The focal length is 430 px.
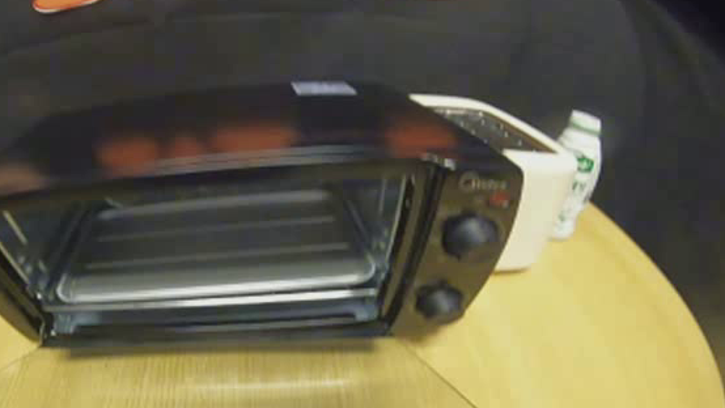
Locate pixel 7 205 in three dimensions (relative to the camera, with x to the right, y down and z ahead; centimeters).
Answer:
(-21.0, -0.9, 19.5)

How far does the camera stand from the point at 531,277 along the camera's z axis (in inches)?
19.44

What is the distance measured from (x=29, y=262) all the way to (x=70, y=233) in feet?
0.277

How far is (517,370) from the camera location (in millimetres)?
361

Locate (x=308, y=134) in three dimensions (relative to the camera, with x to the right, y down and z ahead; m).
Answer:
(-0.033, -0.052, 0.278)

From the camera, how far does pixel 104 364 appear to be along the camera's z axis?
0.299 meters

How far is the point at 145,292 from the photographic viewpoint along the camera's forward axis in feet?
0.970

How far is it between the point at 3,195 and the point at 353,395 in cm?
30.9

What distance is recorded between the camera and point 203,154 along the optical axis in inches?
9.46

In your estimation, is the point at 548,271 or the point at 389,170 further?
the point at 548,271

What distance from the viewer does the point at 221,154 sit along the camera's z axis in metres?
0.240

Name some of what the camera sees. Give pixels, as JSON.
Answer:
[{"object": "oven", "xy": [228, 221]}, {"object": "tabletop", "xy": [581, 378]}]

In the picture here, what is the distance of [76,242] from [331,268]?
252 mm

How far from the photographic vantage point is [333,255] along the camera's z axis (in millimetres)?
370

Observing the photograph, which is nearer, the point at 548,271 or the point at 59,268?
the point at 59,268

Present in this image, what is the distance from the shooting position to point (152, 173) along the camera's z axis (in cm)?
21.6

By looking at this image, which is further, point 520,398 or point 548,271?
point 548,271

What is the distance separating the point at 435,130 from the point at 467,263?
10.9cm
